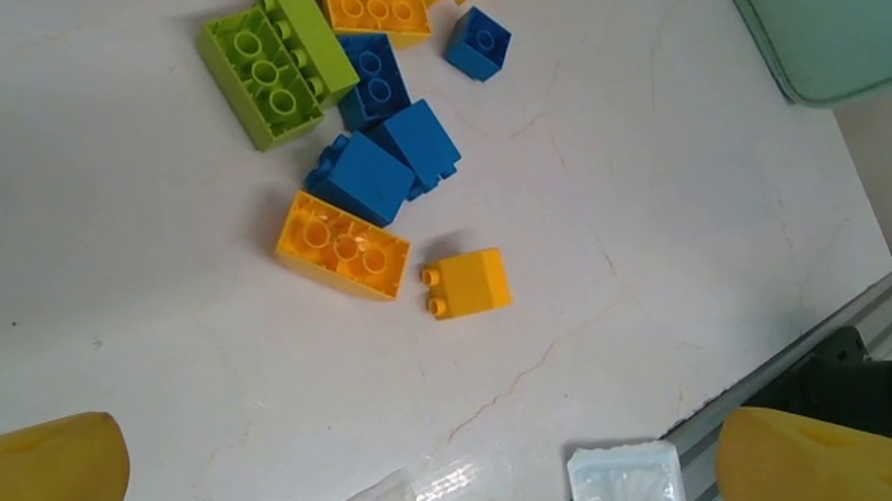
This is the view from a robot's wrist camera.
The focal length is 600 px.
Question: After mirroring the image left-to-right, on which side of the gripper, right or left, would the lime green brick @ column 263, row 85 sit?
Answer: right

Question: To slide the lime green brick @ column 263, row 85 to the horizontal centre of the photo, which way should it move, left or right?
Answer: right

